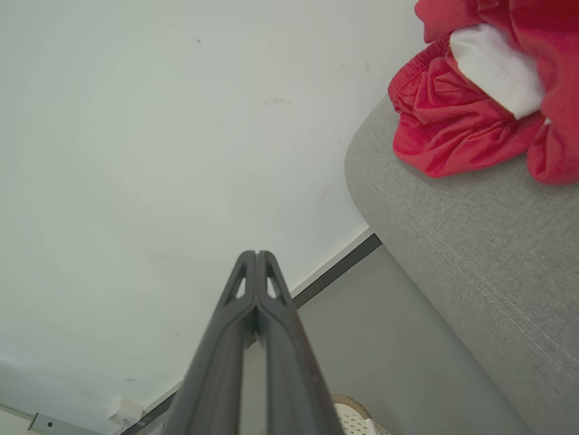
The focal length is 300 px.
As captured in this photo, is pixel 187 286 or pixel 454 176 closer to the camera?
pixel 454 176

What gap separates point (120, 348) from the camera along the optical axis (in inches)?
31.07

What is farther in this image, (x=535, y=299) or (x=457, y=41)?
(x=457, y=41)

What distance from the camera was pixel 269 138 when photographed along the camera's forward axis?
1.965 ft

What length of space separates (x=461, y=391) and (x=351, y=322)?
10.20 inches

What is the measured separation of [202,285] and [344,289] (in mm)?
369

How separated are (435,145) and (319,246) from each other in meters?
0.489

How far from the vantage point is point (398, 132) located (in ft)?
1.112

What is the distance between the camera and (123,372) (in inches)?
33.00

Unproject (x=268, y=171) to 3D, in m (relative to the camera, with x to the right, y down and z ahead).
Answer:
(-0.048, -0.098, 0.629)

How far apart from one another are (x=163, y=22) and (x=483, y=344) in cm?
60.6

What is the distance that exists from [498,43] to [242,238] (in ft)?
1.862

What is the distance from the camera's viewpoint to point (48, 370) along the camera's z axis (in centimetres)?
78.7

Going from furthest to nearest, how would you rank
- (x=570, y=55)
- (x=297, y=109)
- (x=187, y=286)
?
1. (x=187, y=286)
2. (x=297, y=109)
3. (x=570, y=55)

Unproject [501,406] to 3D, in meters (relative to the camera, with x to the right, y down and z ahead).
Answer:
(0.302, 0.268, 0.411)

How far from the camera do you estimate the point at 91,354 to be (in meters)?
0.782

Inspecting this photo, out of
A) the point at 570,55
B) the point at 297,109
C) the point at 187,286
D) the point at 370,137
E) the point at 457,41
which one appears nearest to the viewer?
the point at 570,55

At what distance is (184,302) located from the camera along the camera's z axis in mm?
751

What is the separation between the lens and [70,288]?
67.3 centimetres

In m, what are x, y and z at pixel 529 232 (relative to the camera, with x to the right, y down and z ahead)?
(0.154, 0.010, 0.199)

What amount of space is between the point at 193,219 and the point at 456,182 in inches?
20.81

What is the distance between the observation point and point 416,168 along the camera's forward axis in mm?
290

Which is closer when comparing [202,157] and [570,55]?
[570,55]
